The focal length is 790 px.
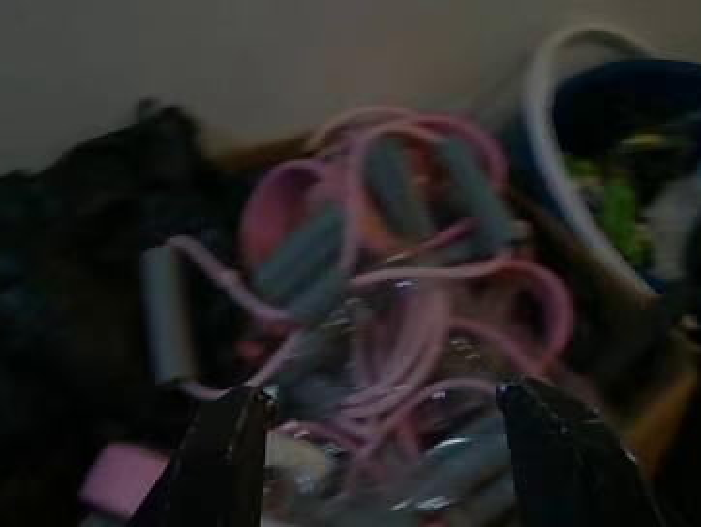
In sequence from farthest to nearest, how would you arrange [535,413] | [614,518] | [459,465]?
1. [459,465]
2. [535,413]
3. [614,518]

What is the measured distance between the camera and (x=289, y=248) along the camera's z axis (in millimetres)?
596

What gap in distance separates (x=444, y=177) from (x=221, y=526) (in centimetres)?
60.5

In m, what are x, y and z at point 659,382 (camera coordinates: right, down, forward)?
(0.233, 0.090, 0.602)

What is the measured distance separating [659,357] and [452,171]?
217 millimetres

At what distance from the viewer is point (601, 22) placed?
0.81m

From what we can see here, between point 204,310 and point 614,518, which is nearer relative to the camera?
point 614,518

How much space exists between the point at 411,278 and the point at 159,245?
202mm

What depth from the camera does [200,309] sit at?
23.91 inches

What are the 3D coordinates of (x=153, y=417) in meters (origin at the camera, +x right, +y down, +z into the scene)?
(-0.143, 0.112, 0.569)

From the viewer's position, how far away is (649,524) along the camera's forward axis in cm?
7.5

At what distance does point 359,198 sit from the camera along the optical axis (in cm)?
58.7

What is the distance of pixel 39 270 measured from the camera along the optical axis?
22.44 inches

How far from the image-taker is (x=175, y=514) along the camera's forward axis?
7.6cm

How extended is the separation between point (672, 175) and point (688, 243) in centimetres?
8.6

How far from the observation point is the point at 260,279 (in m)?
0.60

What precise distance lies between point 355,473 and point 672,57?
2.012 feet

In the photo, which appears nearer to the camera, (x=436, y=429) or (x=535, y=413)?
(x=535, y=413)

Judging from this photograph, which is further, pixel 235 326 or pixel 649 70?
pixel 649 70

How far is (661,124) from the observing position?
0.80 m

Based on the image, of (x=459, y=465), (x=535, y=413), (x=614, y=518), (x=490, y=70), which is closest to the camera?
(x=614, y=518)

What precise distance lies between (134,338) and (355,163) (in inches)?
8.29

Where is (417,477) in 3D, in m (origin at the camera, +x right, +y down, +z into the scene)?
(0.046, 0.146, 0.538)
